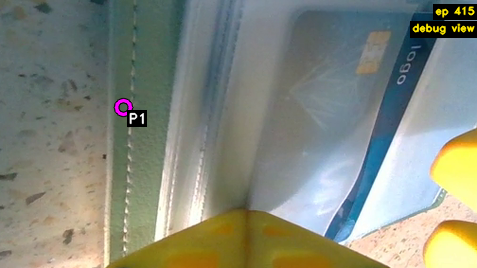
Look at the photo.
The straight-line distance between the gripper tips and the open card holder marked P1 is 5 centimeters.
